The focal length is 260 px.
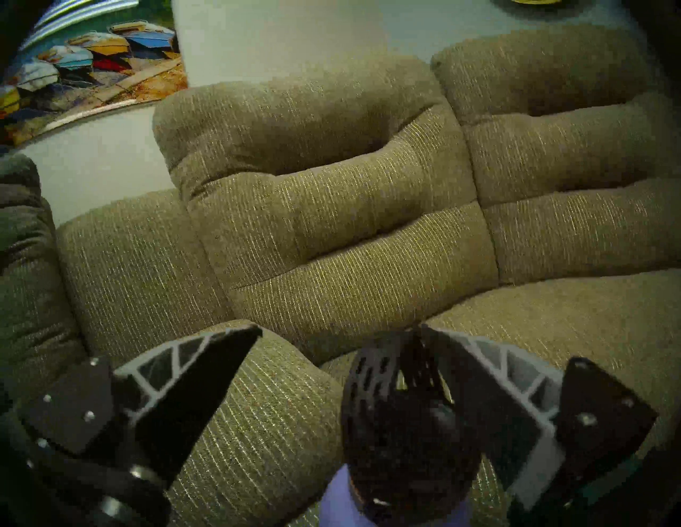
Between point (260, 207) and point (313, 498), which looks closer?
point (313, 498)

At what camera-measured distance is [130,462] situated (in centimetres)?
4.7

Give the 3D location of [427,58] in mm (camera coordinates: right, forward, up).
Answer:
(475, 1213, 1049)

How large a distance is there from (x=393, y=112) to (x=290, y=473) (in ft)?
2.259

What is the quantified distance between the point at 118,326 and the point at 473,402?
592 mm

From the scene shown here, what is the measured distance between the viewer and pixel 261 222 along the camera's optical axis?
19.69 inches

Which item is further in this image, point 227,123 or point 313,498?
point 227,123

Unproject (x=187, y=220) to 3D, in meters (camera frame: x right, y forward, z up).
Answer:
(-0.343, 0.571, 0.088)

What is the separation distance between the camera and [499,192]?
0.586 meters

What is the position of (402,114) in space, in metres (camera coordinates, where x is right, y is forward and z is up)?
(0.158, 0.597, 0.349)

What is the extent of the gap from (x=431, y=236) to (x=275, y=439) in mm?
488

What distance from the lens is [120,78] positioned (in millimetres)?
651

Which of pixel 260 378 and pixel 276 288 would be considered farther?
pixel 276 288

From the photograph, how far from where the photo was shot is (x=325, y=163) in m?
0.602

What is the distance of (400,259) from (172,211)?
1.710ft

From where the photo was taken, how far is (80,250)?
43.3 centimetres

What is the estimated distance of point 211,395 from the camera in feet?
0.262

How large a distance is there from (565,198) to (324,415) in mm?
681

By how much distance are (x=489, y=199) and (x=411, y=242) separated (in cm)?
24.3

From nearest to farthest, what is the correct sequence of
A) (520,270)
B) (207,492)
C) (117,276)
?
(207,492) < (117,276) < (520,270)

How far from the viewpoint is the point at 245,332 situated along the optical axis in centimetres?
10.0

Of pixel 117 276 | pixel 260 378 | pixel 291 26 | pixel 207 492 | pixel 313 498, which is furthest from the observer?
pixel 291 26

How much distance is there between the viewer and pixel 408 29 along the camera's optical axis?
1204 millimetres
